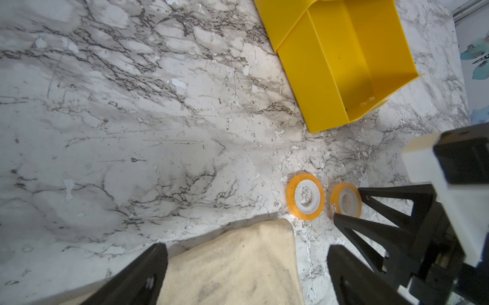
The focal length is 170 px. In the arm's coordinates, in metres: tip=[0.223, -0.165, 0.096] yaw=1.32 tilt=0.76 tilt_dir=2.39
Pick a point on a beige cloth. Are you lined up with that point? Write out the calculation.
Beige cloth: pixel (242, 268)
Where the gripper would land, going straight down: (211, 223)
Gap right in the picture ≈ 0.030 m
Gap up in the picture ≈ -0.042 m
Picture right, in the arm's axes = (cos(yaw), sin(yaw)) = (cos(1.32), sin(1.32)) = (0.248, 0.969)
Picture up, in the arm's axes = (-sin(yaw), cos(yaw)) = (-0.969, 0.248)
Move = gap right * picture right + gap up * picture up = 0.030 * (0.248, 0.969) + (-0.042) * (-0.969, 0.248) = (0.048, 0.019) m
Target = tip + move = (0.223, -0.165) + (0.048, 0.019) = (0.271, -0.146) m
Length of the move = sqrt(0.048^2 + 0.019^2) = 0.052 m
Lined up (within 0.02 m)? 0.052 >= 0.02, so no
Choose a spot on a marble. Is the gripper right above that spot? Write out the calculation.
Marble: pixel (157, 141)
Where the gripper would land, going straight down: (211, 223)
Gap right in the picture ≈ -0.055 m
Gap up in the picture ≈ 0.076 m
Picture right, in the arm's axes = (cos(yaw), sin(yaw)) = (cos(1.32), sin(1.32)) = (0.248, 0.969)
Picture up, in the arm's axes = (-sin(yaw), cos(yaw)) = (-0.969, 0.248)
Move = gap right * picture right + gap up * picture up = -0.055 * (0.248, 0.969) + 0.076 * (-0.969, 0.248) = (-0.087, -0.034) m
Target = tip + move = (0.223, -0.165) + (-0.087, -0.034) = (0.136, -0.199) m
Length of the move = sqrt((-0.087)^2 + (-0.034)^2) = 0.093 m
Lined up (within 0.02 m)? 0.093 >= 0.02, so no
